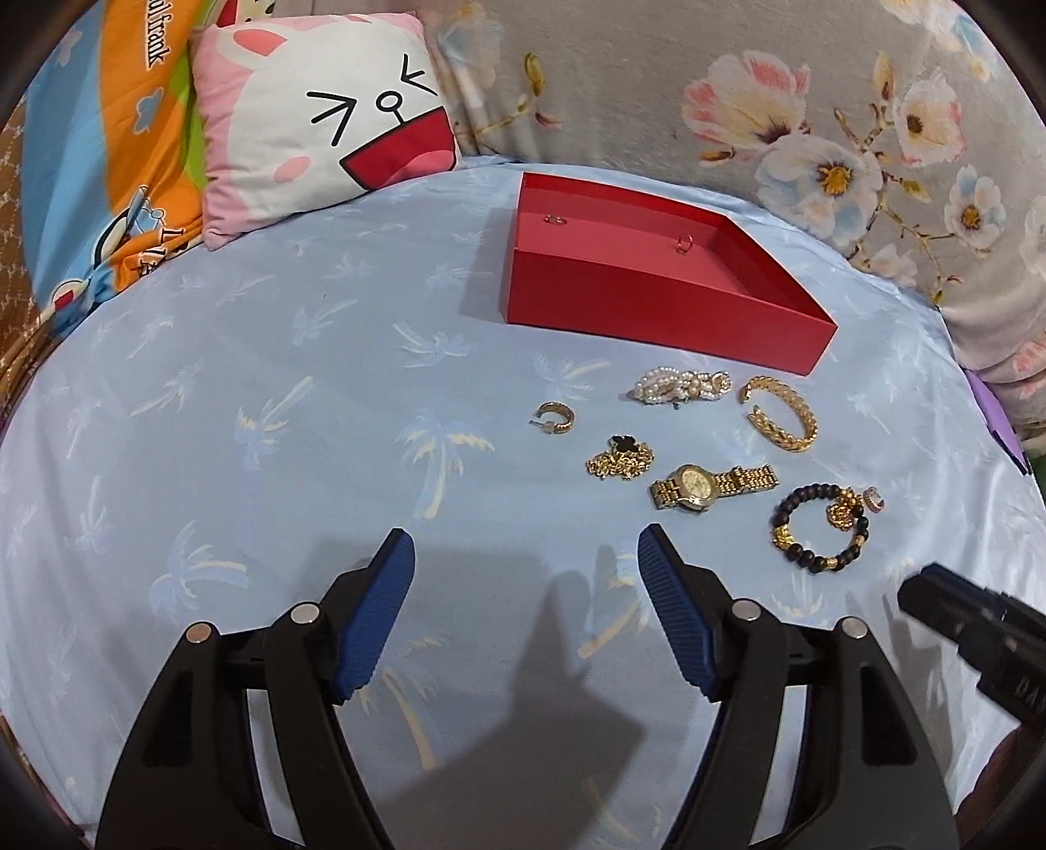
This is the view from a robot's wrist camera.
will need to grip the black clover, how wide is it
(Unit: meters) Use a full sentence. Answer: The breadth of the black clover is about 0.019 m.
What distance is the open red box from the camera at? (Unit: meters) Use a full sentence. Answer: From the lens, the open red box is about 0.222 m away.
Pick the nearer of the cartoon-face cushion and the gold watch. Use a full sentence. Answer: Out of the cartoon-face cushion and the gold watch, closest to the camera is the gold watch.
